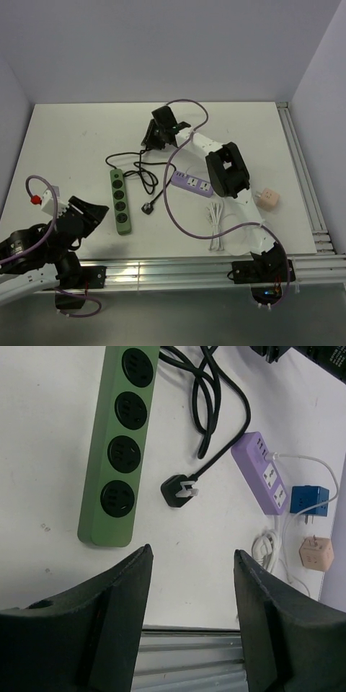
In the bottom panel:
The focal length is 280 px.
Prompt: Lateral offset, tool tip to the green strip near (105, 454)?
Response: 9.0 centimetres left

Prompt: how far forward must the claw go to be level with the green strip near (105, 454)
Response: 13.7 centimetres

